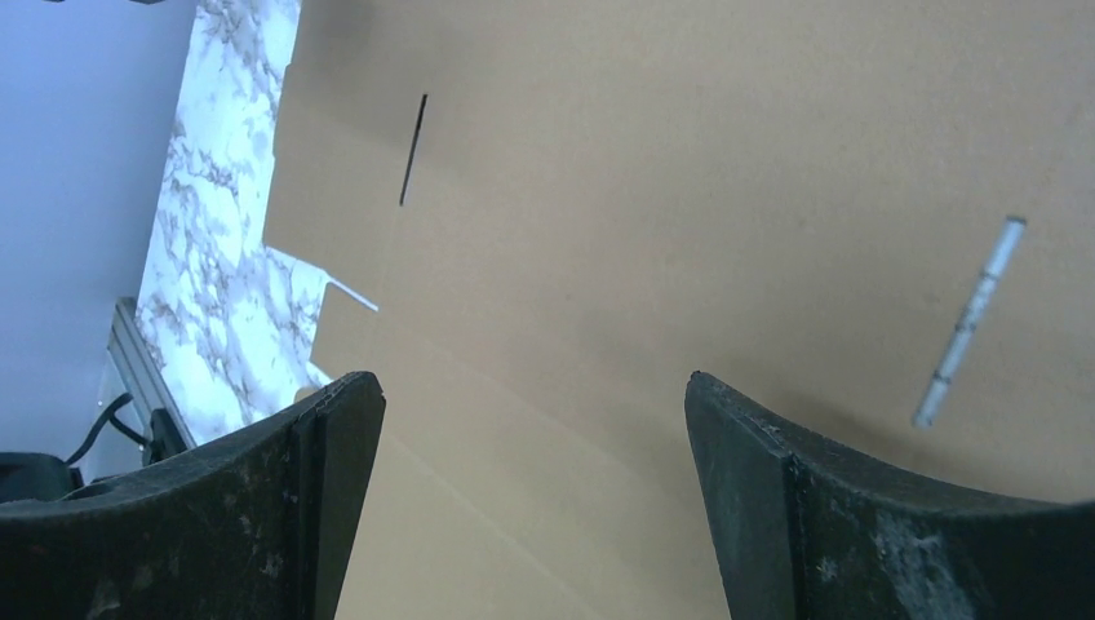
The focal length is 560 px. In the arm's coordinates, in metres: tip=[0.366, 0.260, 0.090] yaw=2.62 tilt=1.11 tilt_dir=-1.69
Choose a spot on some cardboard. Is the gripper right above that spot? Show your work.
Cardboard: at (719, 177)
Where the gripper would land: (665, 378)
Error right in the picture ~ 0.026 m
Error up in the picture ~ 0.070 m
Picture right, in the arm's axes = (cos(yaw), sin(yaw)) = (cos(2.62), sin(2.62)) = (-0.867, 0.498)
Picture up, in the arm's axes = (-sin(yaw), cos(yaw)) = (-0.498, -0.867)
Move = error right * picture right + error up * picture up = 0.026 * (-0.867, 0.498) + 0.070 * (-0.498, -0.867) = (-0.057, -0.048) m
Goal = tip + move = (0.366, 0.260) + (-0.057, -0.048) = (0.309, 0.212) m
Distance to move = sqrt((-0.057)**2 + (-0.048)**2) = 0.075 m
Lined up (within 0.02 m)? 0.075 >= 0.02, so no
